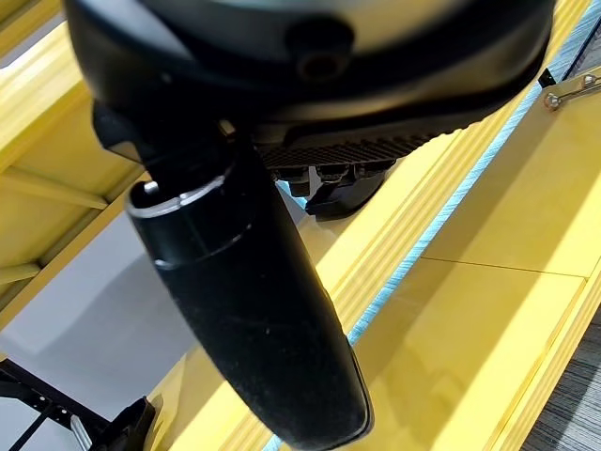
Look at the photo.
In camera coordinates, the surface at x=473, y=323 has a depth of 57.6 centimeters.
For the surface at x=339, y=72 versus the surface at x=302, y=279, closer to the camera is the surface at x=339, y=72.
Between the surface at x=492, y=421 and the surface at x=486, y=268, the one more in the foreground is the surface at x=492, y=421.
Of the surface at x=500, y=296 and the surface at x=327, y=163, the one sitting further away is the surface at x=500, y=296.
